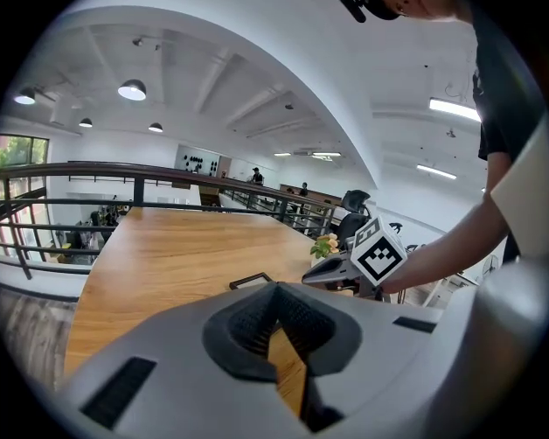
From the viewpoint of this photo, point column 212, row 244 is 0.5 m away.
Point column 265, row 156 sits 5.3 m from the camera.
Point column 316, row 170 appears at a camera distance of 5.2 m.
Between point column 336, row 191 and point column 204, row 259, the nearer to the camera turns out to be point column 204, row 259.
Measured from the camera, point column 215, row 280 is 0.3 m away.
